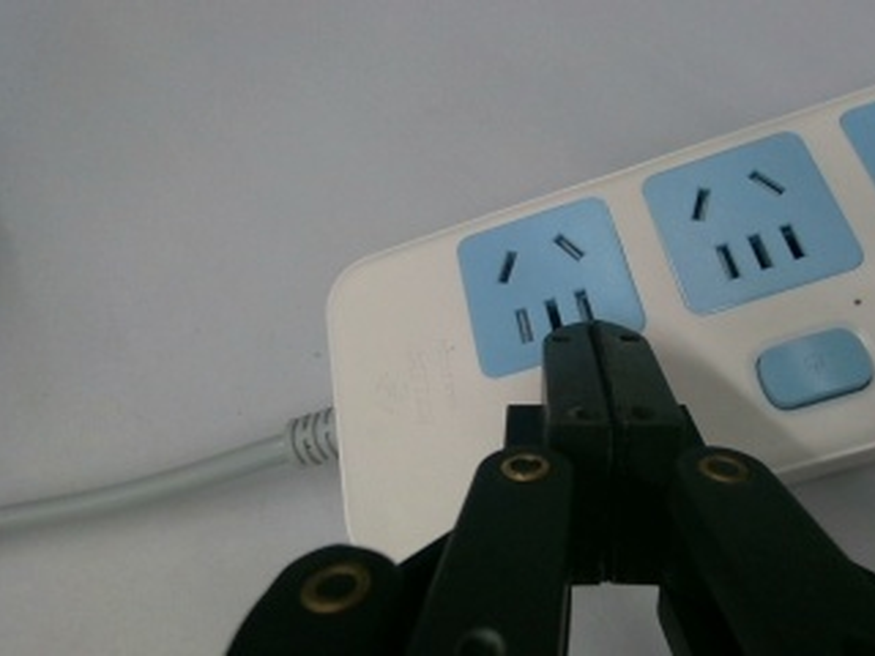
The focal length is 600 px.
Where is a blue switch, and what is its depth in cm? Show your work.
Position in the image: (813, 367)
Endpoints: (762, 383), (867, 353)
Size in the image = sqrt((867 - 762)**2 + (383 - 353)**2) = 109 px
Actual size ~ 1.8 cm
Distance from the camera = focal length * actual size / size in the image = 600 * 1.8 / 109 = 9.9 cm
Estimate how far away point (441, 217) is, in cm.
17.3
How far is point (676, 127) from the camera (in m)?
0.165
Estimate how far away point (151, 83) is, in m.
0.232
